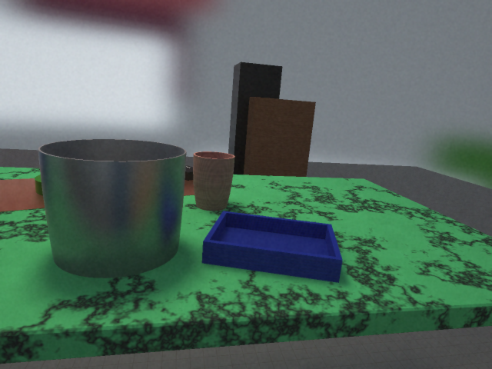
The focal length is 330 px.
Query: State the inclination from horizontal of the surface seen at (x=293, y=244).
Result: About 0°
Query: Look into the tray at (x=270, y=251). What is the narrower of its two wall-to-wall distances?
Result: About 4 in
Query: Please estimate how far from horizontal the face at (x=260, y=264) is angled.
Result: About 90°
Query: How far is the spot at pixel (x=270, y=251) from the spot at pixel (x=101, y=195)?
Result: About 7 in
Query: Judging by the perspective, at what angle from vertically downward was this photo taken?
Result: About 76°
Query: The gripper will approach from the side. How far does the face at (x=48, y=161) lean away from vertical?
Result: About 1°
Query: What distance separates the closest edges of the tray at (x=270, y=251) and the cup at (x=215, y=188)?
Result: About 3 in
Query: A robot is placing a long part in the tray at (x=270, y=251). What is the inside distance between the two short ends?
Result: About 6 in
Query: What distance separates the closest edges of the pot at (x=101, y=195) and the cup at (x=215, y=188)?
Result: About 4 in
